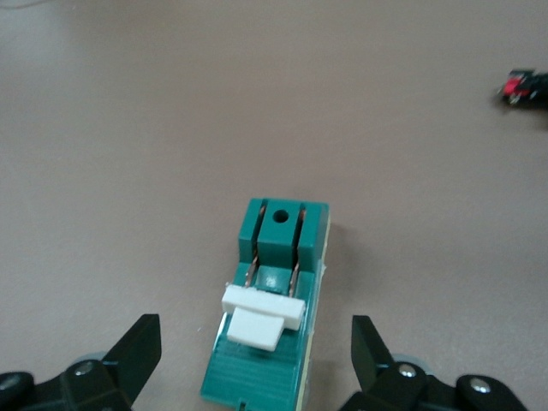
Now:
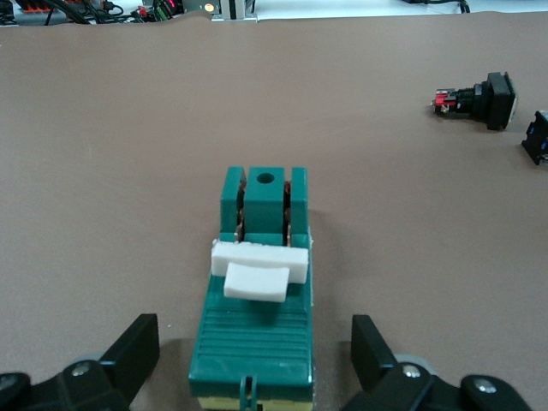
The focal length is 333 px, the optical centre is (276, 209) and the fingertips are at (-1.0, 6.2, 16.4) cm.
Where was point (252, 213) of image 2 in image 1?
[265, 250]
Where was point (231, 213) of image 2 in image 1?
[247, 248]
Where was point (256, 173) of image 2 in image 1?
[273, 209]
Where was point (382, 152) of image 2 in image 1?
[425, 156]
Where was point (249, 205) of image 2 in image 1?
[262, 245]
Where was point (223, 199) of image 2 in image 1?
[239, 236]
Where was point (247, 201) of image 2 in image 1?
[260, 242]
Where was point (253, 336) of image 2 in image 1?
[251, 367]
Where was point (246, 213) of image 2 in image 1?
[260, 250]
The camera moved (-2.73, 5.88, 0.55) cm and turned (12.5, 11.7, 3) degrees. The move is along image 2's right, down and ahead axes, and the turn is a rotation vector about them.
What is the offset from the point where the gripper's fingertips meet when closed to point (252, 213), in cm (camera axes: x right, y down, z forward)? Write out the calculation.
Same point in image 1: (265, 250)
Lens distortion: small
Without the rotation = (265, 250) rotated by (-12.5, -11.7, -3) degrees = (197, 332)
Parallax in y = 332 - 213 = 119 px
Pixels from centre = 332 - 209 = 123 px
Depth = (focal length · move down - pixels from centre · move ahead) / parallax = (333 · 5.88 - 123 · 0.55) / 119 = (1958.04 - 67.65) / 119 = 1890.39 / 119 = 15.9 cm
Right of the camera = (x - centre x) · depth / focal length = (252 - 276) · 15.9 / 333 = -1.1 cm
Down from the camera = (y - centre y) · depth / focal length = (213 - 209) · 15.9 / 333 = 0.2 cm
Offset = (right, down, depth) - fingertips = (-1.1, 0.2, 15.9) - (-1.0, 6.2, 16.4) = (-0.1, -6.0, -0.5) cm
Between the fingers? no
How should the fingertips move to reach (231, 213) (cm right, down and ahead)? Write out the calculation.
Same point in image 1: (247, 248)
Lens distortion: small
Without the rotation = (247, 248) rotated by (-12.5, -11.7, -3) degrees = (177, 332)
Parallax in y = 332 - 213 = 119 px
Pixels from centre = 332 - 209 = 123 px
Depth = (focal length · move down - pixels from centre · move ahead) / parallax = (333 · 5.88 - 123 · 0.55) / 119 = (1958.04 - 67.65) / 119 = 1890.39 / 119 = 15.9 cm
Right of the camera = (x - centre x) · depth / focal length = (231 - 276) · 15.9 / 333 = -2.1 cm
Down from the camera = (y - centre y) · depth / focal length = (213 - 209) · 15.9 / 333 = 0.2 cm
Offset = (right, down, depth) - fingertips = (-2.1, 0.2, 15.9) - (-1.0, 6.2, 16.4) = (-1.1, -6.0, -0.5) cm
Between the fingers? no
